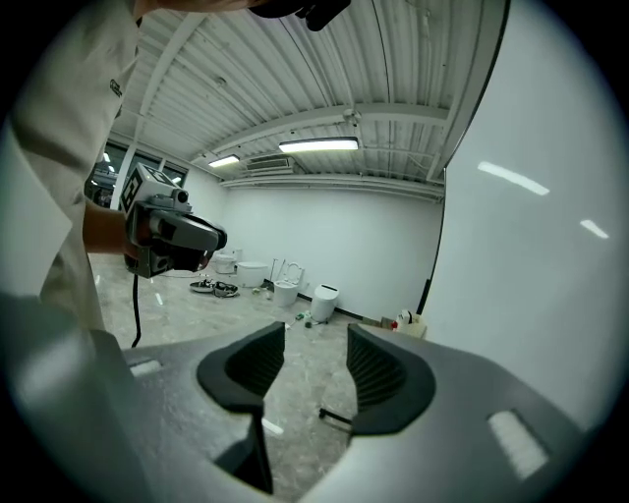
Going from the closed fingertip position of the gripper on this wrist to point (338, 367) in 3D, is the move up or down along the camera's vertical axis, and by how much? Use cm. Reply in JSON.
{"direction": "down", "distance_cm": 117.7}

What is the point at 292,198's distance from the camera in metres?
3.441

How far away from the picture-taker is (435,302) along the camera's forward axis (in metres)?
0.445

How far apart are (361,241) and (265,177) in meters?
2.661

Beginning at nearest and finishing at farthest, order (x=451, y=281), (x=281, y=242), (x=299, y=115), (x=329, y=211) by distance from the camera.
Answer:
(x=451, y=281) → (x=299, y=115) → (x=329, y=211) → (x=281, y=242)

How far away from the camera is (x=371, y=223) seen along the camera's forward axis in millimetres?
2694

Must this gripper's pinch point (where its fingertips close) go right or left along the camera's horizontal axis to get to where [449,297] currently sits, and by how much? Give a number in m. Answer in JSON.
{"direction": "right", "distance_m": 0.425}

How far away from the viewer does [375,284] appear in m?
2.600

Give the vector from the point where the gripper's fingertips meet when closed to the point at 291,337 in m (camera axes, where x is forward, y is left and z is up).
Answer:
(1.587, 0.294, -1.030)

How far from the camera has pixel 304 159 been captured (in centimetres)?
277.0

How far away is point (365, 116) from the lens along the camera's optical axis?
1.240 metres

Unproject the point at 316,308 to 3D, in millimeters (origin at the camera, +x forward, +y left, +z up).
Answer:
(2267, -25, -920)

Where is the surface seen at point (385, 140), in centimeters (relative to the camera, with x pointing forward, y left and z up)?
(171.6, -100.6, 158.0)

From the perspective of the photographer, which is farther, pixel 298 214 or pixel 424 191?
pixel 298 214

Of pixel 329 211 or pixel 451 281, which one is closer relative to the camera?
pixel 451 281

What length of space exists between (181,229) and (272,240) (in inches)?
140.62

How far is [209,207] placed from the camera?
13.449 ft

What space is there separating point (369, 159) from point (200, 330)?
3472mm

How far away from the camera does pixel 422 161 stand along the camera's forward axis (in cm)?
181.8

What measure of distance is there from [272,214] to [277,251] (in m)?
0.983

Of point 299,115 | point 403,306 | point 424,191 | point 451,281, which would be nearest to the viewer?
point 451,281

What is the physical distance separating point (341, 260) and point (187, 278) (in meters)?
3.113

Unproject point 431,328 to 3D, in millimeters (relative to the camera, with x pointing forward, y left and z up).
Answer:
(402, -405, -270)

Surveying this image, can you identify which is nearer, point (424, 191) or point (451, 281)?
point (451, 281)

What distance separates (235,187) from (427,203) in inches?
208.88

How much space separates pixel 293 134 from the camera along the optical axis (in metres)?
2.034

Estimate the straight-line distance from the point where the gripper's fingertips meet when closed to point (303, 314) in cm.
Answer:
237.2
